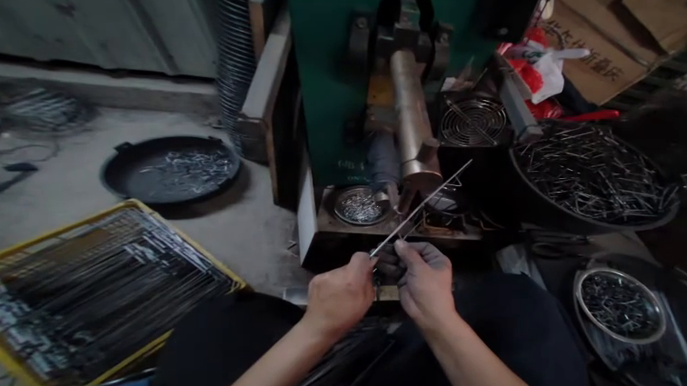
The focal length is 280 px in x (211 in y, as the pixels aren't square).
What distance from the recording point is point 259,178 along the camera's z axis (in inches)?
49.20

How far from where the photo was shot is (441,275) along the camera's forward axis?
32.5 cm

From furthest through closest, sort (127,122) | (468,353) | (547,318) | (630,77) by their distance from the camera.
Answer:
(127,122)
(630,77)
(547,318)
(468,353)

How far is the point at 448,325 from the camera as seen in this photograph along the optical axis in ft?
0.968

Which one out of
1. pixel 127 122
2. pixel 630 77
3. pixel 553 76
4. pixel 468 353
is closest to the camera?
pixel 468 353

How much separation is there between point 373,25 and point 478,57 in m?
0.202

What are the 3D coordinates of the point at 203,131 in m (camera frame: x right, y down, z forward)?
(-0.506, -0.312, 1.255)

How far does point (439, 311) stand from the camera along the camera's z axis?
0.302 meters

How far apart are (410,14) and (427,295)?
1.594 ft

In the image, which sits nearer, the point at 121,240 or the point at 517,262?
the point at 517,262

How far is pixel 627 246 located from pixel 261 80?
3.446 feet

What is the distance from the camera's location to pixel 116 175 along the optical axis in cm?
126.2

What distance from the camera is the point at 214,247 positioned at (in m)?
1.150

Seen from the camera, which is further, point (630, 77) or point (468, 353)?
point (630, 77)

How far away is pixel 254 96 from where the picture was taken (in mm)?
401

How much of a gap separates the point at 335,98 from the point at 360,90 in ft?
0.206

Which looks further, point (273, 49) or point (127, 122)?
point (127, 122)

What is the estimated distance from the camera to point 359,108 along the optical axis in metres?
0.625

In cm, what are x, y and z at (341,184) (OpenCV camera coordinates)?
(0.2, -3.9, 100.4)

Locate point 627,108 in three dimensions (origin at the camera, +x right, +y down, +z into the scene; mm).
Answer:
(1375, -552, 1088)

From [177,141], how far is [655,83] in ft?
6.761

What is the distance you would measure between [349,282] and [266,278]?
0.777 meters

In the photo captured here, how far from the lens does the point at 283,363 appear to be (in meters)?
0.314
